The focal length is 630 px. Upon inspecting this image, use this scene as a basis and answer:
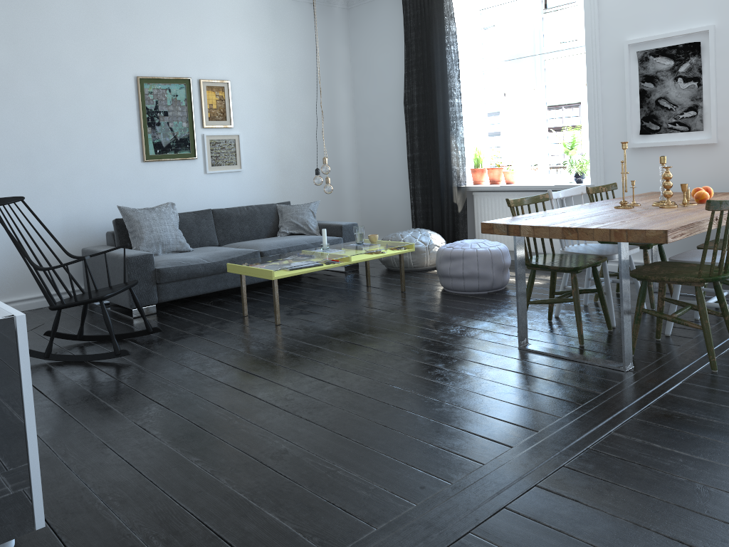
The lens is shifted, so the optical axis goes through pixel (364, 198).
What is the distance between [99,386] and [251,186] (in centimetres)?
371

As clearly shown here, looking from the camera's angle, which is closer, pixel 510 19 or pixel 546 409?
pixel 546 409

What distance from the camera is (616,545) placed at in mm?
1729

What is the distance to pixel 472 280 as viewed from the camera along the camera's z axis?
4930 millimetres

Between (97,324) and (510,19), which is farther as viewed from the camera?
(510,19)

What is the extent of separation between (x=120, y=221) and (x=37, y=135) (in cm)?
100

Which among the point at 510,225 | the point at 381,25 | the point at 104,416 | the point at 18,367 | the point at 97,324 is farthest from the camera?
the point at 381,25

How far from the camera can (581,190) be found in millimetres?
4332

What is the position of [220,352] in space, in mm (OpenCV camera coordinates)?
(-870, 926, 3782)

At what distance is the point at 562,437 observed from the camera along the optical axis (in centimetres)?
238

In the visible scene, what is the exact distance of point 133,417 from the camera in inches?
112

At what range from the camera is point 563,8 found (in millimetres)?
6157

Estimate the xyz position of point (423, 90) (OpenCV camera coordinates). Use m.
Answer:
(0.64, -1.17, 6.75)

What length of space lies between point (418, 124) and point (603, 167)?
2093 millimetres

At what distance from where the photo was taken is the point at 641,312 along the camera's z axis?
3.24 metres

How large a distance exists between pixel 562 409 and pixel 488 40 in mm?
4963

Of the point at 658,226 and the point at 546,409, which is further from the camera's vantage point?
the point at 658,226

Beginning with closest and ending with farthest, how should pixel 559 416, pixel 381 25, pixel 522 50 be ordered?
pixel 559 416 → pixel 522 50 → pixel 381 25

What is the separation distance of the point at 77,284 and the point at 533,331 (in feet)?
9.71

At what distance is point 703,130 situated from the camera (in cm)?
485

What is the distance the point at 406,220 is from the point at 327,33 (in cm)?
244

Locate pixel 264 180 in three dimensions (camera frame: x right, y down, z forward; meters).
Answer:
(-1.11, -0.20, 6.94)

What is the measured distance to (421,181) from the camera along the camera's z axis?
6884mm
